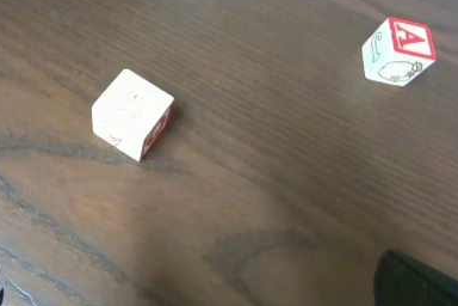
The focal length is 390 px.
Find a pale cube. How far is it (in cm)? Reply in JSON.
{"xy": [400, 50], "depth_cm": 23.9}
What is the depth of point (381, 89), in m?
0.260
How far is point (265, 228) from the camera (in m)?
0.204
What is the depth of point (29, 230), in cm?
18.4
